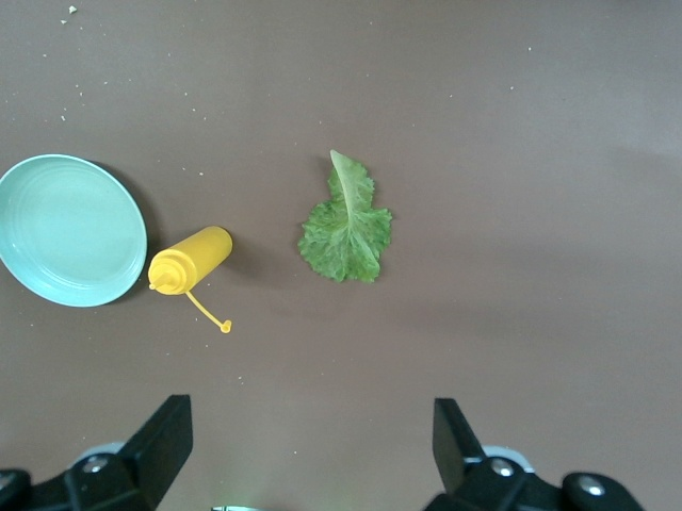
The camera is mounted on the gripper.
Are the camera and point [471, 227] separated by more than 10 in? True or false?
true
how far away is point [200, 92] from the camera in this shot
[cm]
49.5 cm from the camera.
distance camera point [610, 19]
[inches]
Around 18.5 in.
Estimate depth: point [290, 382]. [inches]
Its depth is about 23.8 in.
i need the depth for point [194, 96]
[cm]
About 49.6 cm.
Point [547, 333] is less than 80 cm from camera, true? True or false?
true
